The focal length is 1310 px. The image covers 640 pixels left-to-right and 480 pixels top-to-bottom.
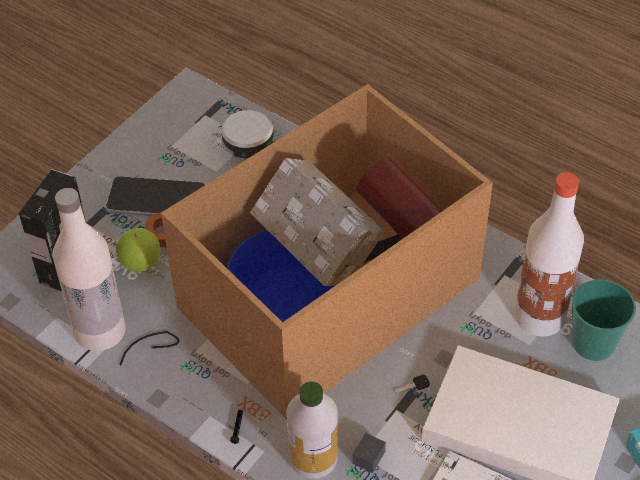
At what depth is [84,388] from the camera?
2.816 meters

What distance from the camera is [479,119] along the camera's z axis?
3.308m

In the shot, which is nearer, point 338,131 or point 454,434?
point 454,434

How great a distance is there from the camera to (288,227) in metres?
1.846

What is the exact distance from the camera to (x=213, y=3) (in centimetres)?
360.0

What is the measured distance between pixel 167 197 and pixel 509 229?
1.211 m

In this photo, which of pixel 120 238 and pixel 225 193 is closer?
pixel 225 193

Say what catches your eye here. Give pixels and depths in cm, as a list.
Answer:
- phone [147, 195]: 208.9 cm
- mug [397, 197]: 181.2 cm

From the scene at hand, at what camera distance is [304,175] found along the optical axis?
1833 millimetres

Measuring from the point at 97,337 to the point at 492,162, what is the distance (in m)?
1.560

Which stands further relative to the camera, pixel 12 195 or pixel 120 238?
pixel 12 195

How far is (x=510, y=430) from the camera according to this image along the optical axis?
1.779 meters

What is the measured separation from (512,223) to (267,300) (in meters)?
1.261

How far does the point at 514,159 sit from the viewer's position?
322.0cm

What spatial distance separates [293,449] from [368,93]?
545 millimetres

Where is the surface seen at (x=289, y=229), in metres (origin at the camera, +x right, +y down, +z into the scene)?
(-0.043, -0.015, 1.845)

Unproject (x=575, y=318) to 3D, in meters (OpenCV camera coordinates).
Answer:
(0.359, 0.110, 1.837)

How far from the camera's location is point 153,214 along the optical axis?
6.781ft
